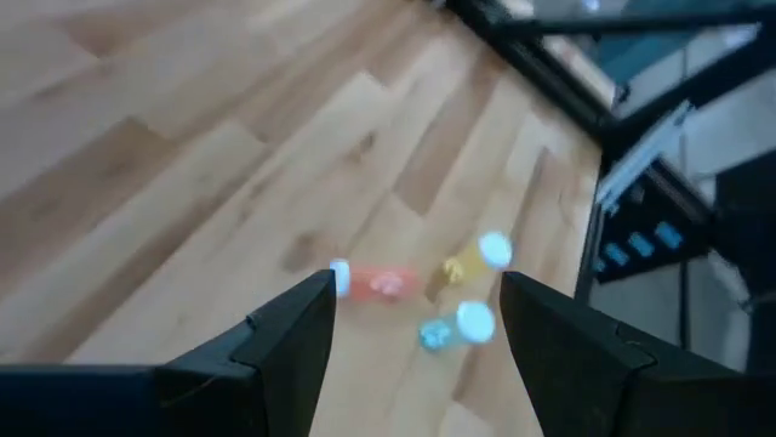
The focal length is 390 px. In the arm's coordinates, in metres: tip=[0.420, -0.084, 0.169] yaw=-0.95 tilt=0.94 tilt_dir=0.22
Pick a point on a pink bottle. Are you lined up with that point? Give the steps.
Pink bottle: at (365, 283)
Going straight down, the gripper lands at: (275, 368)
Offset right in the image ~ 0.061 m
Offset up in the image ~ 0.066 m
Image right, in the arm's axes = (cos(yaw), sin(yaw)) = (cos(-0.95), sin(-0.95)) = (0.582, -0.813)
Image up, in the arm's axes = (-sin(yaw), cos(yaw)) = (0.813, 0.582)
Move = offset right * image right + offset up * image up = 0.061 * (0.582, -0.813) + 0.066 * (0.813, 0.582) = (0.089, -0.011) m
Goal = tip + move = (0.420, -0.084) + (0.089, -0.011) = (0.509, -0.095) m
Length of the move = sqrt(0.089**2 + (-0.011)**2) = 0.090 m
Lined up (within 0.02 m)? 0.090 >= 0.02, so no
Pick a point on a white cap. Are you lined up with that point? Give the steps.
White cap: at (475, 319)
Going straight down, the gripper lands at: (275, 368)
Offset right in the image ~ 0.115 m
Offset up in the image ~ 0.031 m
Image right, in the arm's axes = (cos(yaw), sin(yaw)) = (cos(-0.95), sin(-0.95)) = (0.582, -0.813)
Image up, in the arm's axes = (-sin(yaw), cos(yaw)) = (0.813, 0.582)
Move = offset right * image right + offset up * image up = 0.115 * (0.582, -0.813) + 0.031 * (0.813, 0.582) = (0.092, -0.075) m
Goal = tip + move = (0.420, -0.084) + (0.092, -0.075) = (0.512, -0.159) m
Length of the move = sqrt(0.092**2 + (-0.075)**2) = 0.119 m
Lined up (within 0.02 m)? 0.119 >= 0.02, so no
